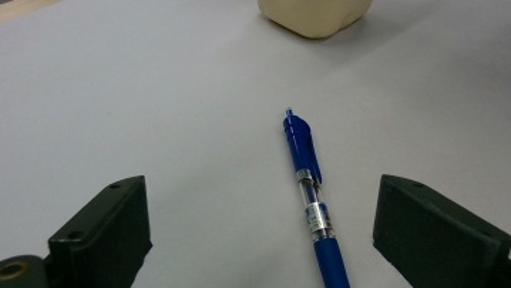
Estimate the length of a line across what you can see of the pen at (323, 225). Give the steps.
True size ≈ 1.1 cm
Endpoints: (309, 229), (331, 223)
Size in pixels = sqrt((331 - 309)^2 + (229 - 223)^2) = 23 px
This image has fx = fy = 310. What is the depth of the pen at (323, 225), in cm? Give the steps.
Distance = focal length * true size / size in pixels = 310 * 1.1 / 23 = 14.8 cm
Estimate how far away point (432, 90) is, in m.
0.229
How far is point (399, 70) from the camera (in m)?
0.243
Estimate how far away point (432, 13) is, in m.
0.290
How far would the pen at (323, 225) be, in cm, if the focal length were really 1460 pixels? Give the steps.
Distance = focal length * true size / size in pixels = 1460 * 1.1 / 23 = 69.8 cm
